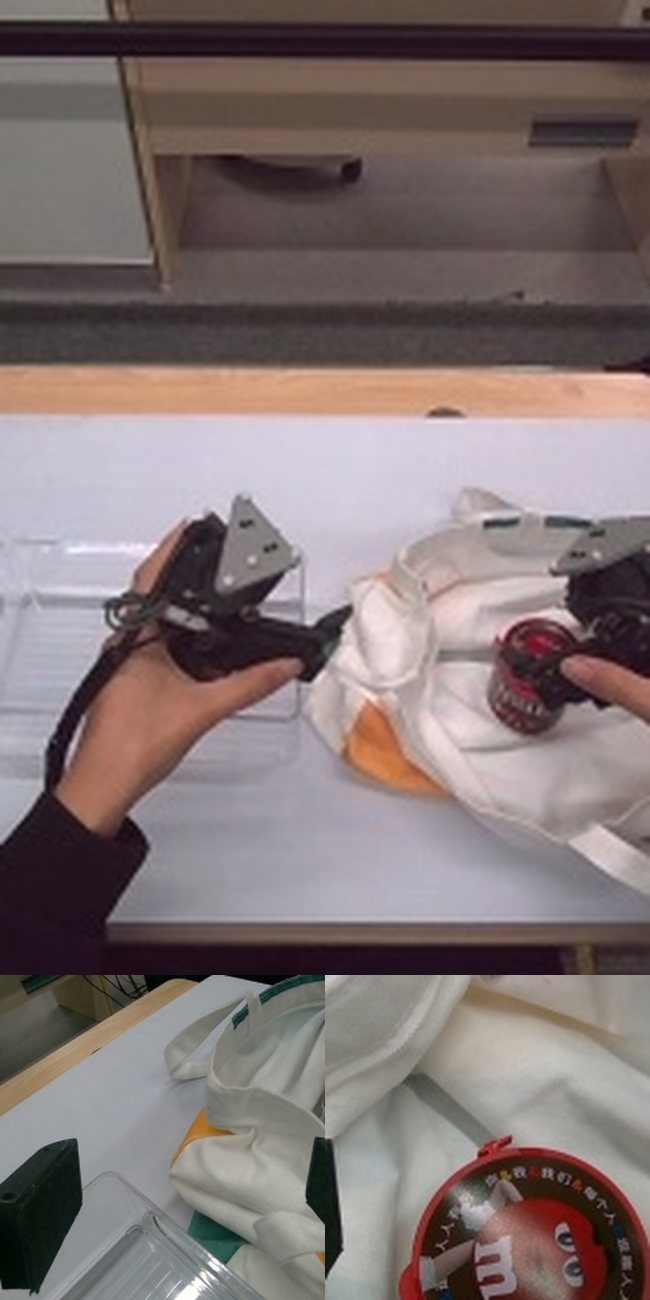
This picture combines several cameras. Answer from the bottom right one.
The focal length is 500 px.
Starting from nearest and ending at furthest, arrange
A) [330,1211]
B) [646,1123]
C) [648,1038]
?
[330,1211] → [646,1123] → [648,1038]

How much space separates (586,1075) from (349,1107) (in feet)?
0.28

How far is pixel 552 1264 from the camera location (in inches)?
5.07

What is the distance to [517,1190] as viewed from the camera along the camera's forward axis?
137 millimetres

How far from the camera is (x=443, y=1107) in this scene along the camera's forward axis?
221 millimetres

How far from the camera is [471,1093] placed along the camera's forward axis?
0.642 ft

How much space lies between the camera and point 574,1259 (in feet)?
0.43

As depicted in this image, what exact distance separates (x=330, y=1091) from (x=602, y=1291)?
10.8 centimetres

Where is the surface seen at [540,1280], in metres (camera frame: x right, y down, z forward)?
(0.014, 0.036, 0.127)

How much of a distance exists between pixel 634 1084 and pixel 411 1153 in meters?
0.10

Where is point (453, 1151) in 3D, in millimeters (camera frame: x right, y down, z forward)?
(-14, 6, 214)

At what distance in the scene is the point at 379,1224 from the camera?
191 mm

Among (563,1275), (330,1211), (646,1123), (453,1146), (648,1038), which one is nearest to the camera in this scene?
(330,1211)

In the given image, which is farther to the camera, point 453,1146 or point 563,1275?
point 453,1146

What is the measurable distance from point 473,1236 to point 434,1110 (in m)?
0.10

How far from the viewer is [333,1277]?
178 millimetres

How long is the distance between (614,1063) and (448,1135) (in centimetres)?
7.5

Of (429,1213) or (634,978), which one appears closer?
(429,1213)

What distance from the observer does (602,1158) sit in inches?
7.26

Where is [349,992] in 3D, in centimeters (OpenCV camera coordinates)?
(-3.9, -4.1, 14.2)

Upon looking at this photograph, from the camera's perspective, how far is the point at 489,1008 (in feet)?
0.66

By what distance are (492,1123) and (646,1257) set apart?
0.271 ft

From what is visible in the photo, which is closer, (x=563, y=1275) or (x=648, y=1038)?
(x=563, y=1275)
